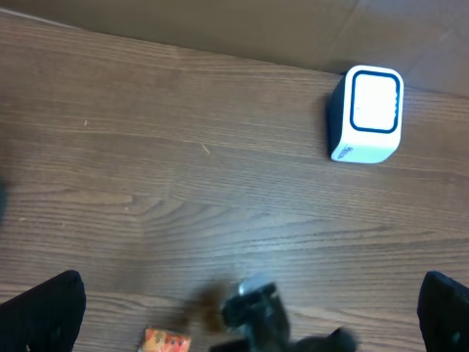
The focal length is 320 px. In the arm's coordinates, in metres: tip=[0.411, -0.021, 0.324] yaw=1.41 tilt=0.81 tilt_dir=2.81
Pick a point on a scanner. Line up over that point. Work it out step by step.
Scanner: pixel (370, 113)
Where the gripper would land: (200, 290)
Error right in the picture ≈ 0.219 m
Error up in the picture ≈ 0.235 m
Picture right, in the arm's axes = (cos(yaw), sin(yaw)) = (cos(1.41), sin(1.41)) = (0.160, 0.987)
Picture up, in the arm's axes = (-sin(yaw), cos(yaw)) = (-0.987, 0.160)
Move = error right × picture right + error up × picture up = 0.219 × (0.160, 0.987) + 0.235 × (-0.987, 0.160) = (-0.197, 0.254) m
New position = tip + move = (0.411, -0.021) + (-0.197, 0.254) = (0.214, 0.233) m
Distance to move = √((-0.197)² + 0.254²) = 0.321 m
Lined up already (within 0.02 m)? 0.321 ≥ 0.02, so no
